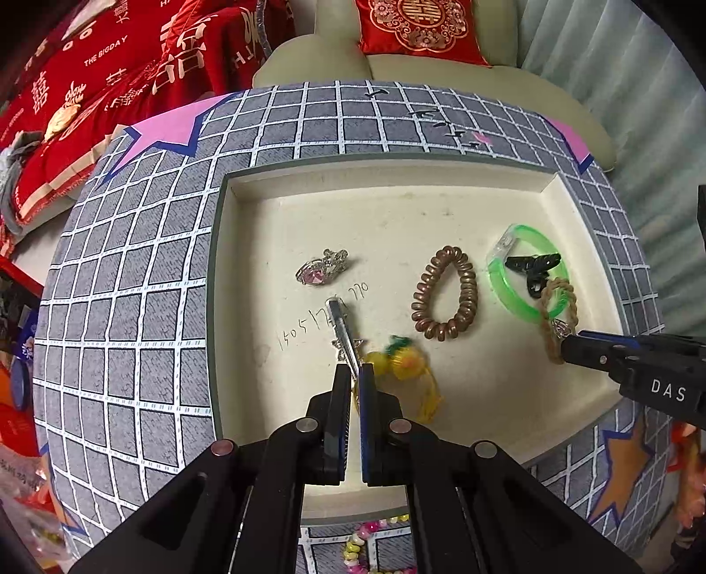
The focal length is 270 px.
Question: Judging from the image, how far is the pink-stone brooch at x=319, y=267 from the silver hair clip at x=343, y=329? I need it in centimetres.
Answer: 3.8 centimeters

Question: Estimate how far from the lens the yellow charm is. I need it in centimetres.
Answer: 14.6 centimeters

Question: Of the silver hair clip and the cream tray, which is a longer way from the camera?
Answer: the cream tray

Question: Give an estimate of the distance between the grey grid-pattern cloth at x=132, y=309 and the yellow charm at x=404, y=360. I need it in centimetres.
Answer: 20.1 centimeters

